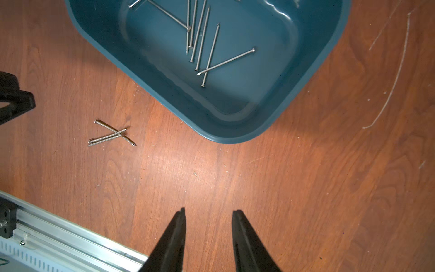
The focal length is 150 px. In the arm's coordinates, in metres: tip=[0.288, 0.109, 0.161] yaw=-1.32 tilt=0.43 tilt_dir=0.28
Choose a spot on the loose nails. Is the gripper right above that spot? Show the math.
Loose nails: at (110, 136)
Spot straight below the gripper: (214, 166)
Error right in the picture ≈ -0.168 m
Error up in the picture ≈ 0.043 m
Picture right, in the arm's axes = (cos(yaw), sin(yaw)) = (cos(-1.32), sin(-1.32)) = (0.248, -0.969)
Picture up, in the arm's axes = (-sin(yaw), cos(yaw)) = (0.969, 0.248)
Move = error right * picture right + error up * picture up = -0.168 * (0.248, -0.969) + 0.043 * (0.969, 0.248) = (0.000, 0.173) m
New position = tip + move = (0.288, 0.109) + (0.000, 0.173) = (0.288, 0.282) m
Distance to move = sqrt(0.000^2 + 0.173^2) = 0.173 m
Lined up (within 0.02 m)? 0.173 >= 0.02, so no
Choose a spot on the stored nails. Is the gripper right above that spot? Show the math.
Stored nails: at (201, 43)
Spot straight below the gripper: (214, 166)
Error right in the picture ≈ -0.020 m
Error up in the picture ≈ 0.172 m
Picture right, in the arm's axes = (cos(yaw), sin(yaw)) = (cos(-1.32), sin(-1.32)) = (0.248, -0.969)
Picture up, in the arm's axes = (-sin(yaw), cos(yaw)) = (0.969, 0.248)
Move = error right * picture right + error up * picture up = -0.020 * (0.248, -0.969) + 0.172 * (0.969, 0.248) = (0.162, 0.062) m
New position = tip + move = (0.288, 0.109) + (0.162, 0.062) = (0.450, 0.171) m
Distance to move = sqrt(0.162^2 + 0.062^2) = 0.173 m
Lined up (within 0.02 m)? 0.173 >= 0.02, so no
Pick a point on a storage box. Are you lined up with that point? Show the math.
Storage box: at (259, 94)
Spot straight below the gripper: (214, 166)
Error right in the picture ≈ 0.065 m
Error up in the picture ≈ 0.103 m
Picture right, in the arm's axes = (cos(yaw), sin(yaw)) = (cos(-1.32), sin(-1.32)) = (0.248, -0.969)
Picture up, in the arm's axes = (-sin(yaw), cos(yaw)) = (0.969, 0.248)
Move = error right * picture right + error up * picture up = 0.065 * (0.248, -0.969) + 0.103 * (0.969, 0.248) = (0.116, -0.037) m
New position = tip + move = (0.288, 0.109) + (0.116, -0.037) = (0.404, 0.072) m
Distance to move = sqrt(0.116^2 + (-0.037)^2) = 0.122 m
Lined up (within 0.02 m)? 0.122 >= 0.02, so no
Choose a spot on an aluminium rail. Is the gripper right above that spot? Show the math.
Aluminium rail: at (58, 235)
Spot straight below the gripper: (214, 166)
Error right in the picture ≈ -0.276 m
Error up in the picture ≈ -0.124 m
Picture right, in the arm's axes = (cos(yaw), sin(yaw)) = (cos(-1.32), sin(-1.32)) = (0.248, -0.969)
Picture up, in the arm's axes = (-sin(yaw), cos(yaw)) = (0.969, 0.248)
Move = error right * picture right + error up * picture up = -0.276 * (0.248, -0.969) + (-0.124) * (0.969, 0.248) = (-0.189, 0.237) m
New position = tip + move = (0.288, 0.109) + (-0.189, 0.237) = (0.099, 0.346) m
Distance to move = sqrt((-0.189)^2 + 0.237^2) = 0.303 m
Lined up (within 0.02 m)? 0.303 >= 0.02, so no
